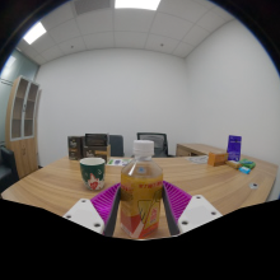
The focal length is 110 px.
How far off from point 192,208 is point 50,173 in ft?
1.76

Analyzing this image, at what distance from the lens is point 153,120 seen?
6.165 feet

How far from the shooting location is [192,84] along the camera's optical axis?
182.6cm

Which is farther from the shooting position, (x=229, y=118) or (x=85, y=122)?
(x=85, y=122)

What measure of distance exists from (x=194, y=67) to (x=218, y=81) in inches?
31.77

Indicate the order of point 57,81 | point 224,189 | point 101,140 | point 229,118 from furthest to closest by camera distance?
point 57,81
point 229,118
point 101,140
point 224,189

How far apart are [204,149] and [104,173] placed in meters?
1.13

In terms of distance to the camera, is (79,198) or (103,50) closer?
(79,198)

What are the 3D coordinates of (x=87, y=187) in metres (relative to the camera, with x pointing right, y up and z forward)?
(-0.177, -0.159, 0.317)

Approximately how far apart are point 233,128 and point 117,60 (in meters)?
2.22

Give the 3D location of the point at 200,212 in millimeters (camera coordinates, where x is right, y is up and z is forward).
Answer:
(48, -58, 64)

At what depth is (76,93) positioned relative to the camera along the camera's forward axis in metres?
1.61

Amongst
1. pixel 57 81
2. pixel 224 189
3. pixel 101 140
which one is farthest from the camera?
pixel 57 81

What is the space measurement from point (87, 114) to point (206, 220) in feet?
6.36

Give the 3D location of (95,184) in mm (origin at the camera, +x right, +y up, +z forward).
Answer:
(-138, -137, 310)

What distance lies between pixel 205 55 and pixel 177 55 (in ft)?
2.74

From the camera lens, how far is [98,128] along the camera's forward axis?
1735 millimetres

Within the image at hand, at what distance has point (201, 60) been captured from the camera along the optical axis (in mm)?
1386

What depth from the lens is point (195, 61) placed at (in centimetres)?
158.4

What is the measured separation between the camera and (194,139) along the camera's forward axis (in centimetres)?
189.5

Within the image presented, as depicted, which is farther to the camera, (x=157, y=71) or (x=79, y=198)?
(x=157, y=71)

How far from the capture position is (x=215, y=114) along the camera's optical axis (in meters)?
1.31

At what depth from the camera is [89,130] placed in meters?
1.71
